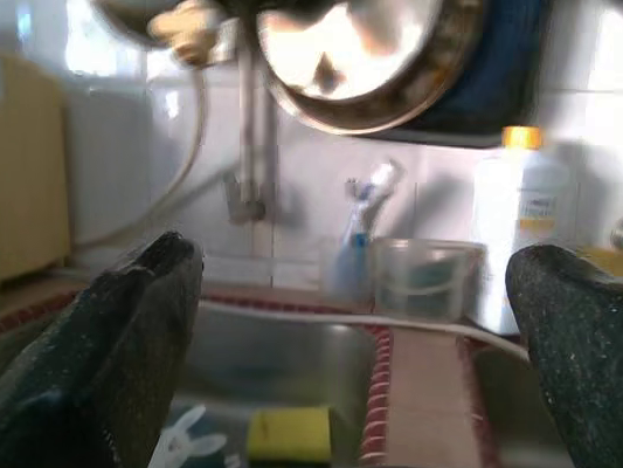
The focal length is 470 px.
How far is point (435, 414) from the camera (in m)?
0.348
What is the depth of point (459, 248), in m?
0.493
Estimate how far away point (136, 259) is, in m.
0.079
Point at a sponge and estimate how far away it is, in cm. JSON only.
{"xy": [284, 434], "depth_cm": 53.2}
